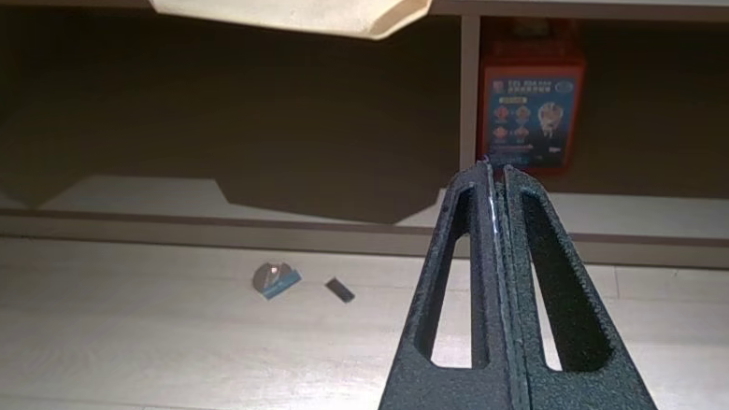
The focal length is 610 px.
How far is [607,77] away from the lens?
1005 mm

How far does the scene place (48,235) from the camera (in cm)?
100.1

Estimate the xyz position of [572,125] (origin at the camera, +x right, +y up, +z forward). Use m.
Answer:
(0.289, 0.111, 0.817)

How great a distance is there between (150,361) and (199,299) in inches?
4.19

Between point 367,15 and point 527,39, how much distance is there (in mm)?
319

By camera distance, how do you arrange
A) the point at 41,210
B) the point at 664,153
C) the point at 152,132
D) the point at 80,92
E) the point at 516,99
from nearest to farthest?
the point at 516,99
the point at 664,153
the point at 41,210
the point at 152,132
the point at 80,92

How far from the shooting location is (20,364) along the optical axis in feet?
2.870

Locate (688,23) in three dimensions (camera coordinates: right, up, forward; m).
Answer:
(0.600, 0.338, 1.062)

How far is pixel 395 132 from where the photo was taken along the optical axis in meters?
0.974

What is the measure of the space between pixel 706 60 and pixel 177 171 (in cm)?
91.0

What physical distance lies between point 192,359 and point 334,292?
207mm

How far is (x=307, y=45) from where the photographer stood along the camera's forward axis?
113.5 centimetres

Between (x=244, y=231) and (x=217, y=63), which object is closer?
(x=244, y=231)

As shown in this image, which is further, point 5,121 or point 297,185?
point 5,121

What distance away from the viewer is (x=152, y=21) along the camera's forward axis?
123.5 centimetres

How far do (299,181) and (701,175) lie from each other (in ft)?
1.974

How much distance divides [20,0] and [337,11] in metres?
0.345

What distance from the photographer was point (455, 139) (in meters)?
0.948

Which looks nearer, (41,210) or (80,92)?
(41,210)

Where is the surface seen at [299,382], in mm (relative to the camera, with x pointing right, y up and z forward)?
(-81, -230, 805)

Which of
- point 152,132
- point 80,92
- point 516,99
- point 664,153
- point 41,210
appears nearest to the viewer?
point 516,99

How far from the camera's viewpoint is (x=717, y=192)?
830 millimetres

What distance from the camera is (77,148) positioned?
103.2 cm
